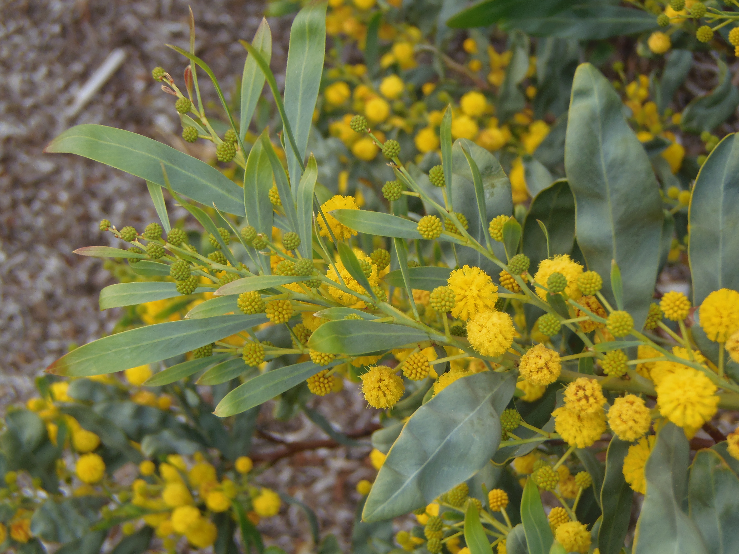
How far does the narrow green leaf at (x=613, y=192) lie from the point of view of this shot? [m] approx. 0.179 m
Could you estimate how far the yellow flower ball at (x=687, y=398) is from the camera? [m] approx. 0.157 m
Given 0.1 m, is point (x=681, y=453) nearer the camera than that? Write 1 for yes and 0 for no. 0
